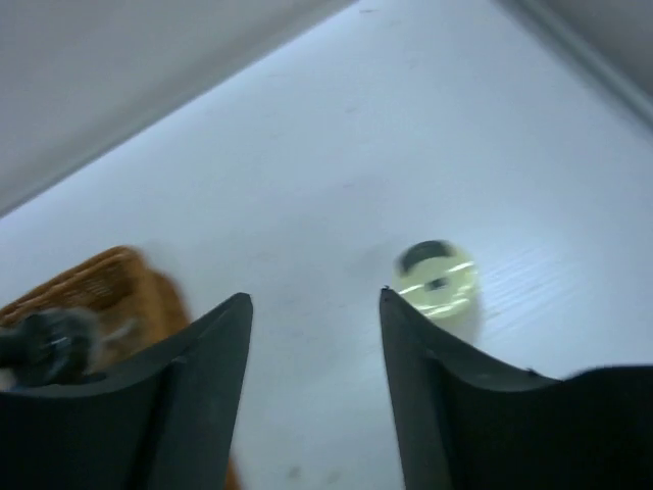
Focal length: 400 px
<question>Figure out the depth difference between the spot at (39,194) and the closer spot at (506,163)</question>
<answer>16.4 cm</answer>
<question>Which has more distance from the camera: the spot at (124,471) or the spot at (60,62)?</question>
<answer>the spot at (60,62)</answer>
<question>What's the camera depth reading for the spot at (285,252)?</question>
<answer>38.4 cm</answer>
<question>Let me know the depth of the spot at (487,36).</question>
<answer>40.7 cm</answer>
